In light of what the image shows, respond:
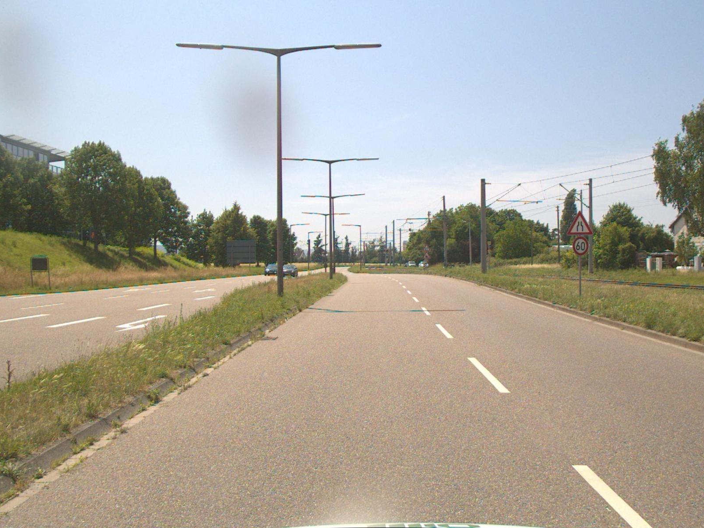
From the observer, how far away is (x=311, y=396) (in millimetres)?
7923

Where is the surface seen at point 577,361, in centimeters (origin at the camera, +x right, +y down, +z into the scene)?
(337, 139, 1052)

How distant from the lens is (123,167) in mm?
70297

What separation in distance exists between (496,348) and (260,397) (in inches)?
219

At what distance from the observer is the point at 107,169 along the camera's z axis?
72754mm

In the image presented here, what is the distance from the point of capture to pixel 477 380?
8961mm

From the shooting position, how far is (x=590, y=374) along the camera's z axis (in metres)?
9.38

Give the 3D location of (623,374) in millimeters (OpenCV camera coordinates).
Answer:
(3640, 1414, 9380)

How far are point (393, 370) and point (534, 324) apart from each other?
7.60 m

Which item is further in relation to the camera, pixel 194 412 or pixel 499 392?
pixel 499 392

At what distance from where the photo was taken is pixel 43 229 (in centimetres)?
7439

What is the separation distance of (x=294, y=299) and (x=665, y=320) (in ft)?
43.9

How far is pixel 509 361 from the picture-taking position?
1055 cm

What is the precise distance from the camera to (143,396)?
7.61 m

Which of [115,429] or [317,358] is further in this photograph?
[317,358]

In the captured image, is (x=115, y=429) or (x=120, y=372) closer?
(x=115, y=429)

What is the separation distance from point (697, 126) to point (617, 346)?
46912 millimetres

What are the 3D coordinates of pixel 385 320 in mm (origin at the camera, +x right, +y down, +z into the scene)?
(853, 1346, 17906)

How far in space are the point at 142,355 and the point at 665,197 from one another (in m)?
52.9

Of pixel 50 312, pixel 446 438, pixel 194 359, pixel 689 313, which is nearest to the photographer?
pixel 446 438

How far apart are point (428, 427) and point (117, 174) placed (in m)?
68.3

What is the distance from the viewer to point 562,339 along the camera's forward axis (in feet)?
43.5

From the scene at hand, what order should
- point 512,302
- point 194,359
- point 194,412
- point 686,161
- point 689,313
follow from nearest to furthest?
point 194,412 < point 194,359 < point 689,313 < point 512,302 < point 686,161
